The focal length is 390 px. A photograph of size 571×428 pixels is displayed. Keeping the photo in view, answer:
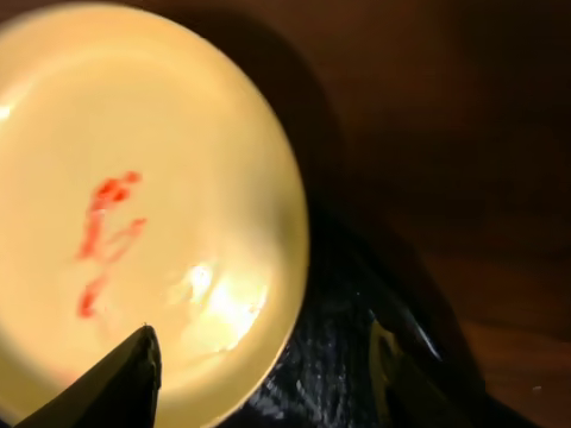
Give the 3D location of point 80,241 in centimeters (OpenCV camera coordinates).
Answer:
(-9.8, 1.3, 17.6)

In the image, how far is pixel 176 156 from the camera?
0.553 ft

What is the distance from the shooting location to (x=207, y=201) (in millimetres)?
170

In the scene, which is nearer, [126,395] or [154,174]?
[126,395]

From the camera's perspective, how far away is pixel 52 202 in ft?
0.58

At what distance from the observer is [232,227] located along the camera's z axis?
17.0 cm

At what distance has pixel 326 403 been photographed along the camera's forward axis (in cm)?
17.0

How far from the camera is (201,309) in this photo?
172 mm

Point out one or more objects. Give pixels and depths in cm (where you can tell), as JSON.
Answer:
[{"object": "tray", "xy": [352, 358]}, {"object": "plate", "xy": [92, 202], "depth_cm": 17.4}]

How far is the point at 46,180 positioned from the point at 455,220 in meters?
0.19

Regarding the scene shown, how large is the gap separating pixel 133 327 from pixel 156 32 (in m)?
0.13

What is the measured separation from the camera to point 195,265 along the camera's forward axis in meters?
0.17

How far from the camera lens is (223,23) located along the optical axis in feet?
0.65

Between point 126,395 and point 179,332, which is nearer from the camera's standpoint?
point 126,395

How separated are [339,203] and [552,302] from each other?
95mm

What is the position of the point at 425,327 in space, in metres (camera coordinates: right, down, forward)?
(0.057, 0.047, 0.163)

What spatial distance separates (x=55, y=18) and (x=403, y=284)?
0.620 feet
